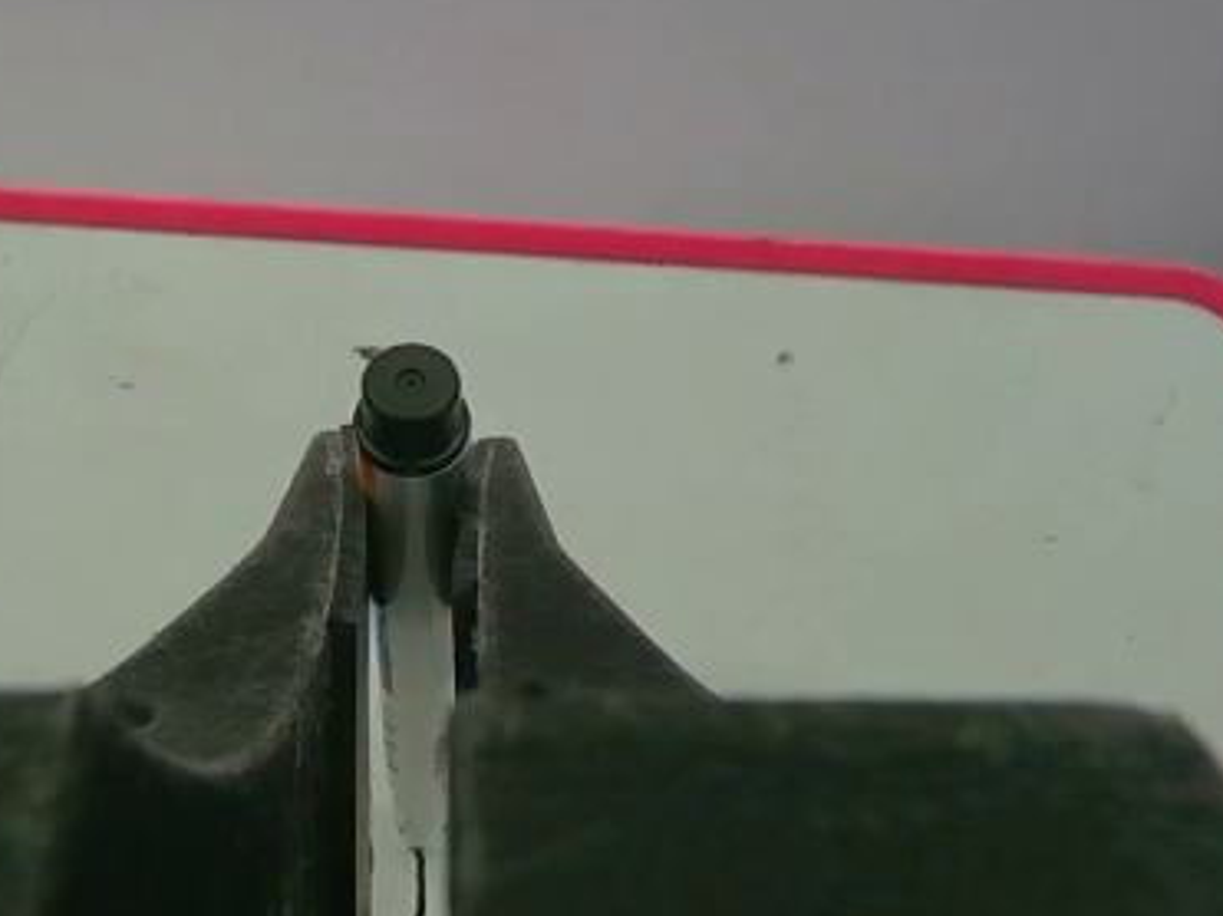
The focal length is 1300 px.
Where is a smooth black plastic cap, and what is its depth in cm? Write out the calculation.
Position in the image: (407, 423)
Opposite edges: (410, 344), (410, 476)
Apparent size = 476 - 344 = 132 px
Real size: about 1.2 cm
Distance from the camera = focal length * real size / apparent size = 1300 * 1.2 / 132 = 11.8 cm
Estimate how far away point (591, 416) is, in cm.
21.7
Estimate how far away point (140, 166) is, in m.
0.631
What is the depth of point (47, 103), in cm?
61.2
